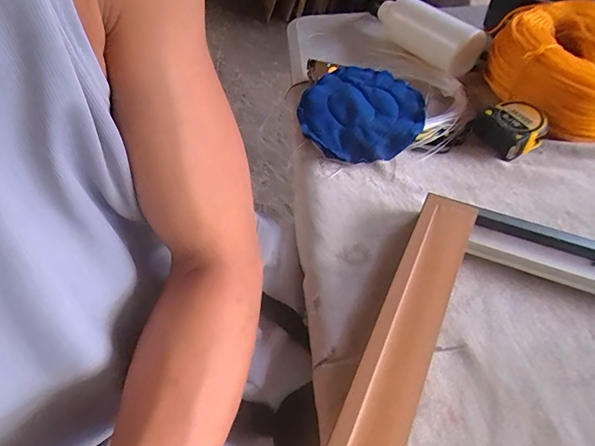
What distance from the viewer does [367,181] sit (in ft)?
1.600

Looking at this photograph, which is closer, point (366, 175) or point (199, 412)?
point (199, 412)

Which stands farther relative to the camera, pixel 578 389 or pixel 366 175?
pixel 366 175

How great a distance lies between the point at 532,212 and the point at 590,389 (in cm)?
18.8

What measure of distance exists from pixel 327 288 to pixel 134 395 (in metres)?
0.201

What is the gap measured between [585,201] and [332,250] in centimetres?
28.4

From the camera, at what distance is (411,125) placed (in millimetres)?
505

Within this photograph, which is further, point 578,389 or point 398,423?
point 578,389

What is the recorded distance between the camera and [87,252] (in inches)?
9.20

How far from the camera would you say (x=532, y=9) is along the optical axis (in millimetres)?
606

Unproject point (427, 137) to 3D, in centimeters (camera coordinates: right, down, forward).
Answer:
(16.2, -10.6, 52.6)

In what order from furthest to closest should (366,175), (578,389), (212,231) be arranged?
(366,175), (578,389), (212,231)

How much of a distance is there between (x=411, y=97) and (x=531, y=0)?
25.5cm

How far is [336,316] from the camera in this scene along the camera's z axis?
0.374m

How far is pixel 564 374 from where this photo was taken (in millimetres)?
337

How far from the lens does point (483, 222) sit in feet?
1.366

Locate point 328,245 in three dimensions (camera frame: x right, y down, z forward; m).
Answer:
(0.031, 0.023, 0.428)

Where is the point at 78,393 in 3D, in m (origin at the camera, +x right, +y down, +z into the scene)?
(-0.132, 0.103, 0.255)

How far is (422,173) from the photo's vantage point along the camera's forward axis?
49.8 centimetres

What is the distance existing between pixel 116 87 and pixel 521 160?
46.8 cm

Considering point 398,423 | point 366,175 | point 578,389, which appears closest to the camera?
point 398,423

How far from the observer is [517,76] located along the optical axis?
535mm

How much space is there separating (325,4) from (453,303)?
2.482 metres
